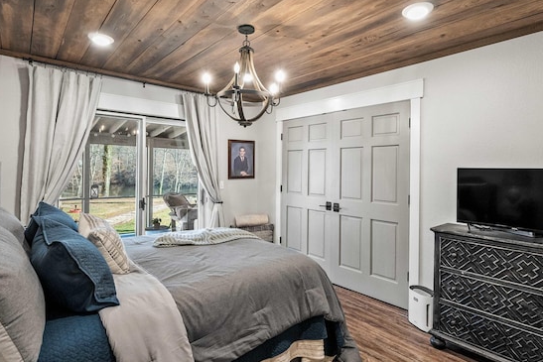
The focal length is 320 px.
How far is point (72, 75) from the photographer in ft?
10.9

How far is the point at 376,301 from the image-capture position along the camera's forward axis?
362 cm

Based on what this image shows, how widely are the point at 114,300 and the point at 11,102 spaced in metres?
2.70

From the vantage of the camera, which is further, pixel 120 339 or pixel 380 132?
pixel 380 132

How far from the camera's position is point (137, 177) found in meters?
3.99

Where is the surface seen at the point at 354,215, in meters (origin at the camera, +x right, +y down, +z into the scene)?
(0.99, 0.41, 3.84)

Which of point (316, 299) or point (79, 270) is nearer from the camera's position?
point (79, 270)

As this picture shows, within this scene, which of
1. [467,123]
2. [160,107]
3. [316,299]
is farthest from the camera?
[160,107]

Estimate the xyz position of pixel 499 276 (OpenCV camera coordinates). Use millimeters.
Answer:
(1624, 676, 2312)

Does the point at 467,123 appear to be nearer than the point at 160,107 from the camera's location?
Yes

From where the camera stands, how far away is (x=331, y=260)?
13.6 ft

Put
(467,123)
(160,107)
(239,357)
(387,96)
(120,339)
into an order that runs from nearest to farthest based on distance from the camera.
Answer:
(120,339) < (239,357) < (467,123) < (387,96) < (160,107)

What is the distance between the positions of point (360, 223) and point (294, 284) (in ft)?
6.07

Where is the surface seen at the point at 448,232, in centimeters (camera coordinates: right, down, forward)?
(140, 41, 258)

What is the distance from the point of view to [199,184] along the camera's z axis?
14.9ft

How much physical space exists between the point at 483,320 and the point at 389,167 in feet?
5.41

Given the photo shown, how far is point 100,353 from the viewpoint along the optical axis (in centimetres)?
137

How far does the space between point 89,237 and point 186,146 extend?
265 cm

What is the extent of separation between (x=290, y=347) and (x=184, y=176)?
2.86 m

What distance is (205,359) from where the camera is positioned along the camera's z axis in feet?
5.51

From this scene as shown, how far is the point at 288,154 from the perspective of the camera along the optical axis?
4670mm

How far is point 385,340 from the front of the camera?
2767 mm

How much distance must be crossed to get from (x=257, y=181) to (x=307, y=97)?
149 cm
